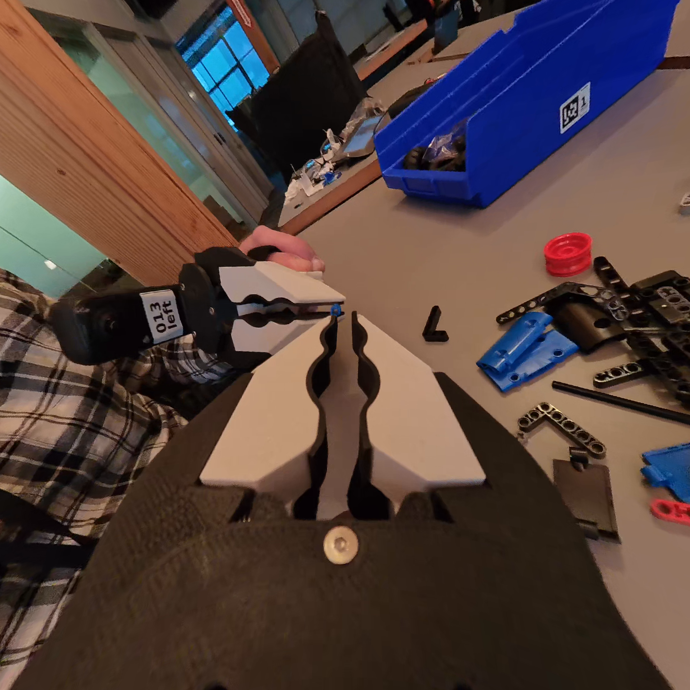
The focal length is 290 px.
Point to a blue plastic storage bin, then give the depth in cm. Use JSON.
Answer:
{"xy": [523, 124], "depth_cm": 30.8}

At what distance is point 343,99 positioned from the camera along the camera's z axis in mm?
894

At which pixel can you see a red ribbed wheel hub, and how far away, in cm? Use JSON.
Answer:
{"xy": [567, 254], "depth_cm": 23.5}

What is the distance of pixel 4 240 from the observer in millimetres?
1906

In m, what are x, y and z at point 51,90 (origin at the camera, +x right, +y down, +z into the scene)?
(-0.460, -0.399, 0.454)

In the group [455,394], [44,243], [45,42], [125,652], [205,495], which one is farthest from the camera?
[44,243]

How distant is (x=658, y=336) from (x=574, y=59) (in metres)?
0.307

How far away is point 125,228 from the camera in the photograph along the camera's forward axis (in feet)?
1.858

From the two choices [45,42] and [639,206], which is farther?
[45,42]

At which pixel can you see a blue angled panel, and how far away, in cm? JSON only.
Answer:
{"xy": [520, 349], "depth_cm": 20.6}

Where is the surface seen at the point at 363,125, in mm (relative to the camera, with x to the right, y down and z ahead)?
(48, -560, 737)

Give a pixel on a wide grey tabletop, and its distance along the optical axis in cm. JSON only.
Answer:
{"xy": [428, 242], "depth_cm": 37.7}

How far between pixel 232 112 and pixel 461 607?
6.946 ft

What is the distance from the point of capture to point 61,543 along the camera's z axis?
0.217 m

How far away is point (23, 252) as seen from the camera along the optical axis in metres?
1.959

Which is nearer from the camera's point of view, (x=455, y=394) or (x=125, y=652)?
(x=125, y=652)

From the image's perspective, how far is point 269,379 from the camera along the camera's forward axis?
91 mm

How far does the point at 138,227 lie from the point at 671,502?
2.513ft

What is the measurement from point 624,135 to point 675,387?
311 millimetres

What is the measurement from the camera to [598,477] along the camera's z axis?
0.153m

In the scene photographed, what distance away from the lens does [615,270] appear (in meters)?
0.212
